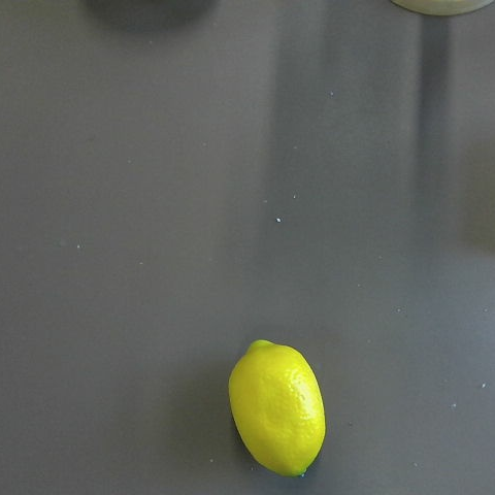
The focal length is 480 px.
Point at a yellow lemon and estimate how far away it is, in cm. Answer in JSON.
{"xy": [277, 407], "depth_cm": 30.7}
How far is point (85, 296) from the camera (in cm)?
38.6
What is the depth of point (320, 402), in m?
0.323
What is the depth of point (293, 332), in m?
0.374
